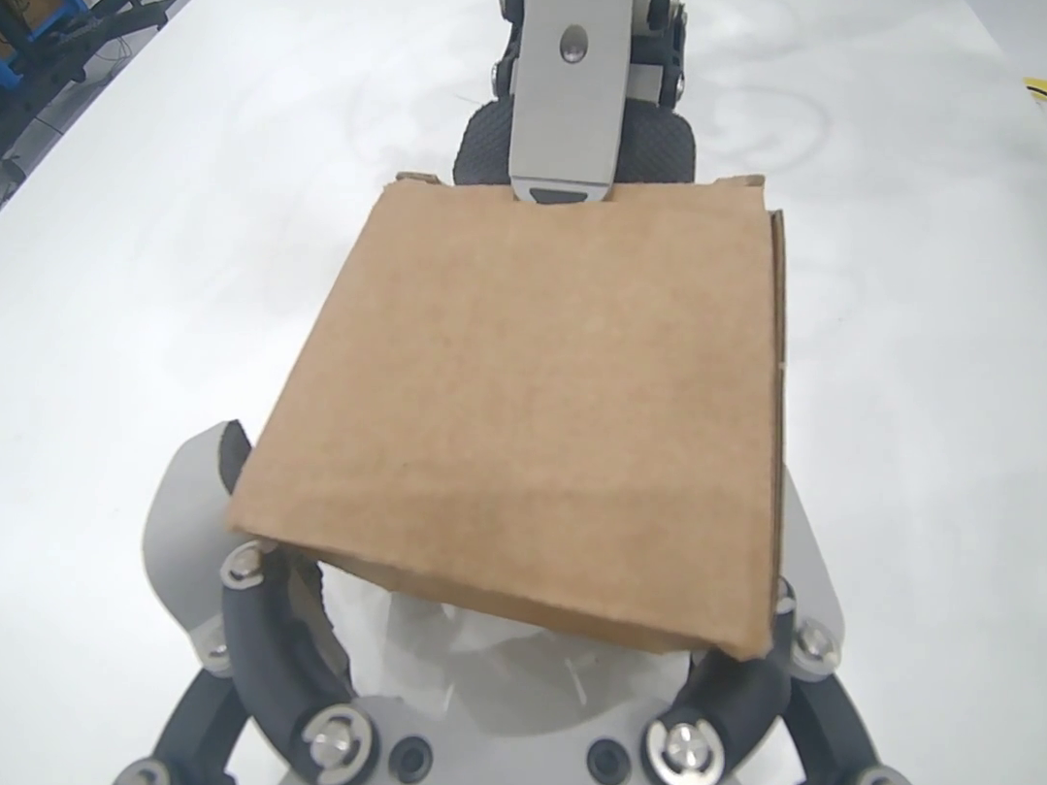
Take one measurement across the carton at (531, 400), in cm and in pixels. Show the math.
Actual size ≈ 8.7 cm
Edges: (286, 381), (782, 421)
Size in pixels = √((782 - 286)² + (421 - 381)²) = 498 px
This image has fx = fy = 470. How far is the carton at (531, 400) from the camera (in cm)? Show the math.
Distance = focal length × actual size / size in pixels = 470 × 8.7 / 498 = 8.2 cm
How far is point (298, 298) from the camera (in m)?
0.20
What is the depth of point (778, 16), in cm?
25.9
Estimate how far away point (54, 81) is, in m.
1.59
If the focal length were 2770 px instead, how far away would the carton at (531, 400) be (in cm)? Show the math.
Distance = focal length × actual size / size in pixels = 2770 × 8.7 / 498 = 48.4 cm
